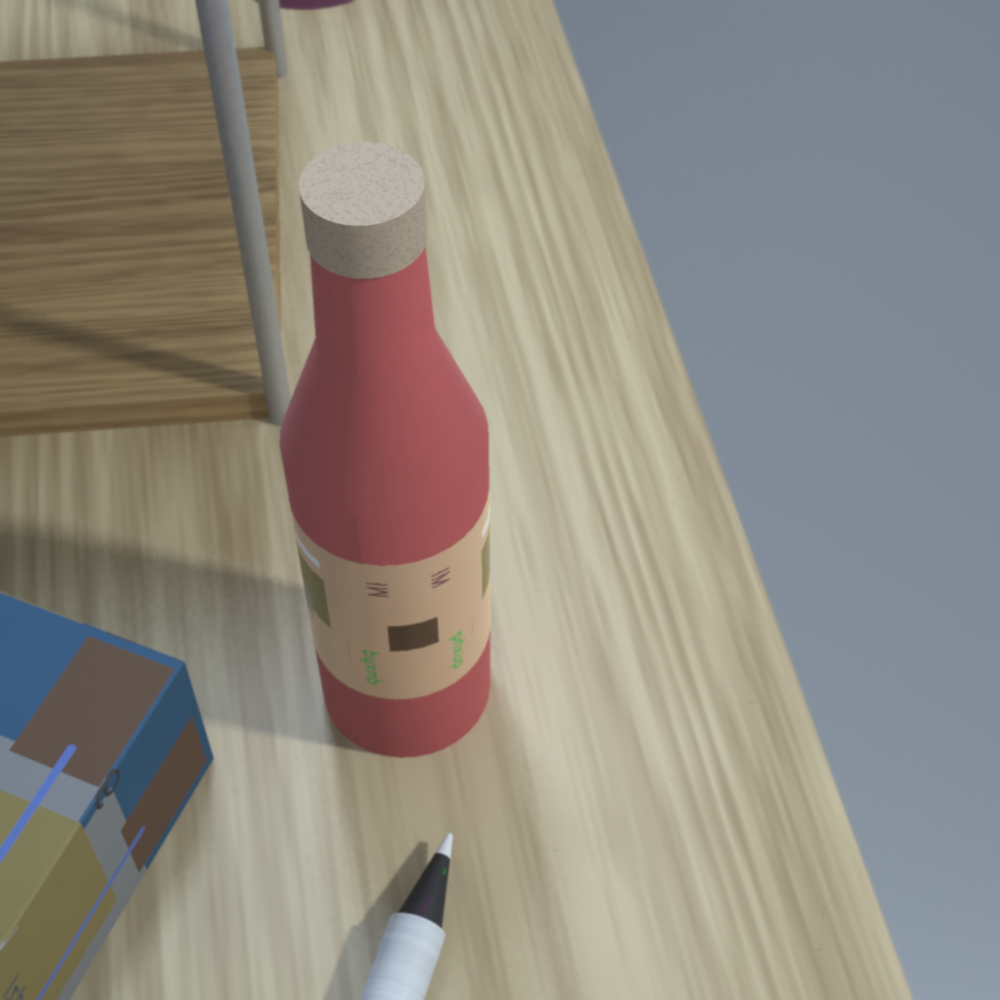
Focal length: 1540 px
How far does the camera sit from the spot at pixel 698,802?
(A) 52.2 centimeters
(B) 37.2 centimeters
(C) 73.2 centimeters
(D) 102.7 centimeters

A

Give an estimate of the distance between the spot at pixel 79,699 and the bottle at 387,469.
(A) 28.7 centimeters
(B) 133.4 centimeters
(C) 13.3 centimeters
(D) 61.9 centimeters

C

how far is the spot at pixel 698,802 from the spot at pixel 136,767 in real life
(A) 64.7 centimeters
(B) 10.0 centimeters
(C) 18.7 centimeters
(D) 34.8 centimeters

C

Tell me the distance from the camera to the bottle at 387,469.
(A) 27.6 centimeters
(B) 41.4 centimeters
(C) 18.4 centimeters

B

Distance from the spot at pixel 778,39 to the spot at pixel 991,863?
(A) 38.1 centimeters
(B) 84.1 centimeters
(C) 56.6 centimeters
(D) 125.0 centimeters

D

